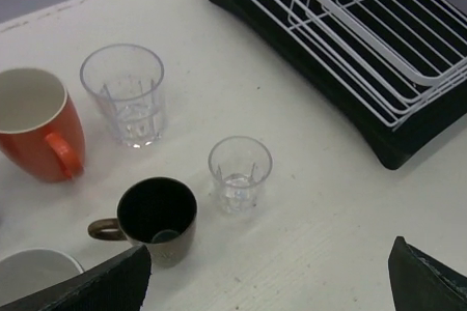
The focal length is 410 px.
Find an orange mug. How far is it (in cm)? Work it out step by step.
Pixel: (23, 109)
Edge pixels: (5, 70), (56, 181)
Size in the image = √((56 − 5)² + (181 − 70)²) = 122 px
Physical size ≈ 11.6 cm
Distance from the camera = focal length × physical size ÷ size in the image = 410 × 11.6 ÷ 122 = 39.0 cm
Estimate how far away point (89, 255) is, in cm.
40.8
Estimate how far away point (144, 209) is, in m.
0.383
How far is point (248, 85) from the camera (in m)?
0.551
